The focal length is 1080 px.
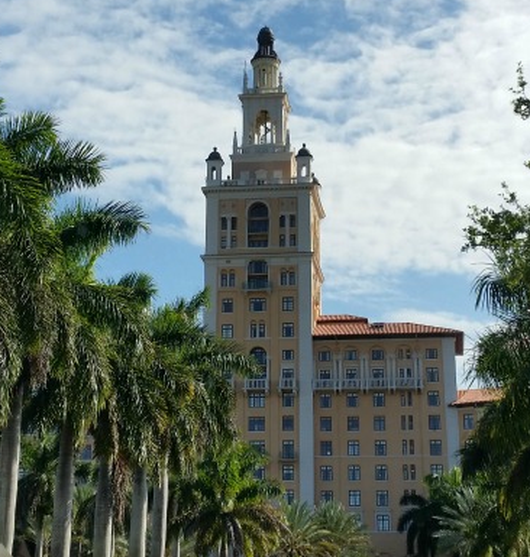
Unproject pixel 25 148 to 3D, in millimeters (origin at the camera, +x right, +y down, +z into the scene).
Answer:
(-5601, -3046, 25136)

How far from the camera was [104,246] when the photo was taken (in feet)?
96.0

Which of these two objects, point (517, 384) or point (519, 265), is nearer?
point (519, 265)

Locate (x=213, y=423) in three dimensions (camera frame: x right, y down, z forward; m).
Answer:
(-1.96, 5.50, 41.23)

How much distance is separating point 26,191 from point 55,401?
9611 mm

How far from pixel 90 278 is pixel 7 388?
573 centimetres

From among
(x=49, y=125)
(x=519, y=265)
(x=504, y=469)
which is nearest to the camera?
(x=519, y=265)

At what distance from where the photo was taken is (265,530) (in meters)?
58.4

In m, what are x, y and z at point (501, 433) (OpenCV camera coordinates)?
(6.17, 4.04, 28.26)

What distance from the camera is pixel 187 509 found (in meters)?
55.6

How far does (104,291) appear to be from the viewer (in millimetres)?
28817

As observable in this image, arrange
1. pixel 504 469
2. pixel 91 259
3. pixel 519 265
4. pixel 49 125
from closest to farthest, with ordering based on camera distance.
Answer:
pixel 519 265
pixel 49 125
pixel 91 259
pixel 504 469

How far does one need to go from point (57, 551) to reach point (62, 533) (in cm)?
78

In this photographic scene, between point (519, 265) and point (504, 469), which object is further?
point (504, 469)

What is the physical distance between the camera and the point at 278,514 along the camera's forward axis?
6273 cm

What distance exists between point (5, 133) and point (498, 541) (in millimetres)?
30715

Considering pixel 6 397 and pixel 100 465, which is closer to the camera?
pixel 6 397

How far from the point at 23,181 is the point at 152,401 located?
10.6 meters

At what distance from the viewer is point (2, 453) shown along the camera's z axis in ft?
94.5

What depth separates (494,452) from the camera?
31655mm

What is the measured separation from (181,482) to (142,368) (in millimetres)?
23366

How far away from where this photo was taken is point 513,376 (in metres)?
26.8

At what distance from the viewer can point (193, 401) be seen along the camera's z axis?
36.5 metres
